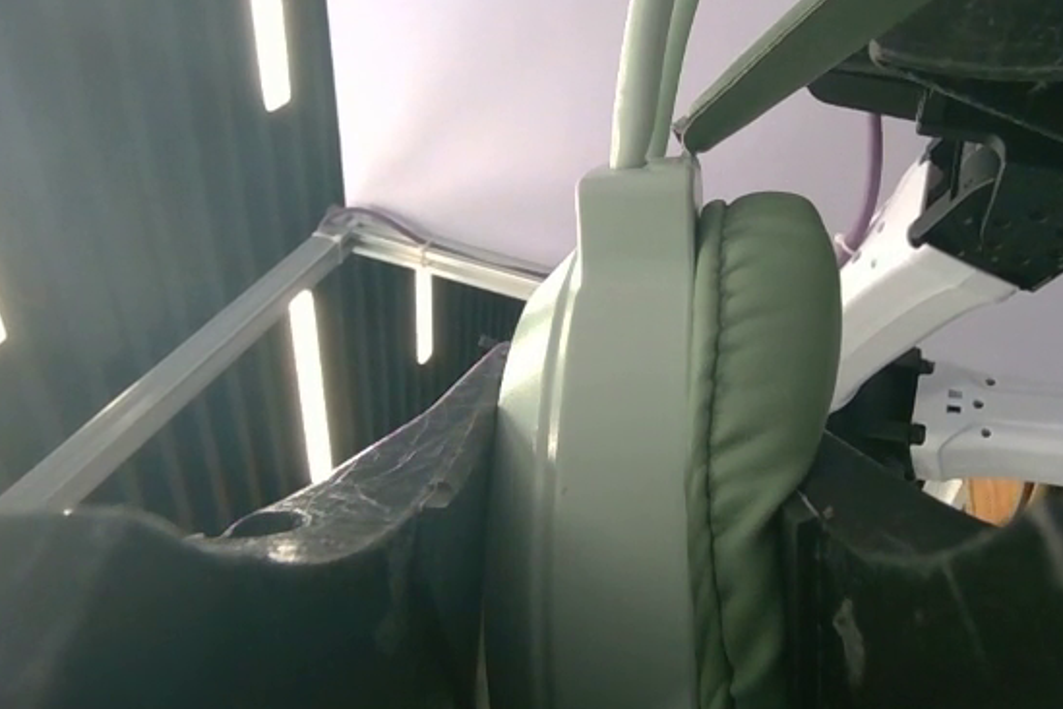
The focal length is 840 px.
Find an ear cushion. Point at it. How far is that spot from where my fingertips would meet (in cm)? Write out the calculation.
Where the fingertips would meet: at (625, 367), depth ≈ 14.9 cm
Ear cushion: at (769, 283), depth ≈ 10.0 cm
Forward = object depth - fingertip depth = 10.0 - 14.9 = -4.9 cm
Right of the fingertips ≈ 1.8 cm
Down from the fingertips ≈ -1.6 cm
Straight-line distance = √(forward² + right² + down²) = √((-4.9)² + 1.8² + (-1.6)²) = 5.5 cm
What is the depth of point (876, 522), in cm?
7.4
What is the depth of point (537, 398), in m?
0.097
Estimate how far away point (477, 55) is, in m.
0.794
